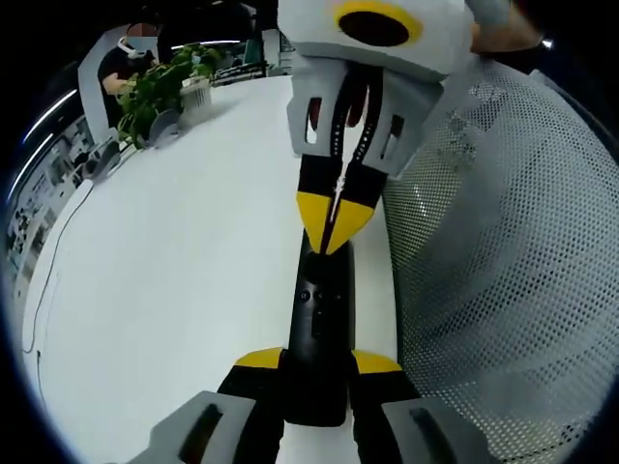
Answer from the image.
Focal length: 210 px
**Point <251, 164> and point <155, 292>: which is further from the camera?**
Point <251, 164>.

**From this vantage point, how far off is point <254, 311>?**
13.8 centimetres.

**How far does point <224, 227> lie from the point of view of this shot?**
18.4 centimetres.

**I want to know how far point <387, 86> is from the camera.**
7.2 centimetres.

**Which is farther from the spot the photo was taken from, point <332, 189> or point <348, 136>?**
Point <348, 136>.

